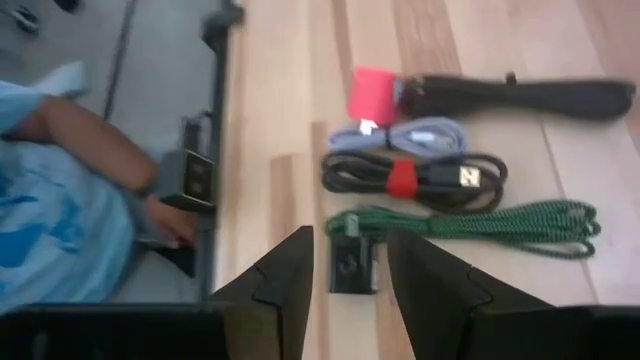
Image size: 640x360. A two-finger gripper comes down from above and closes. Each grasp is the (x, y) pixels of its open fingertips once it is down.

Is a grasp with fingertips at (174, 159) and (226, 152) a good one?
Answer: Yes

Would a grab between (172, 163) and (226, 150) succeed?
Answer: Yes

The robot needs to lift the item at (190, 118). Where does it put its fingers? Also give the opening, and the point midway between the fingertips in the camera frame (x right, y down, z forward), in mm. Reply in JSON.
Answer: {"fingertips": [[181, 231], [222, 145]], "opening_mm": 86, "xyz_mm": [-109, 4, 297]}

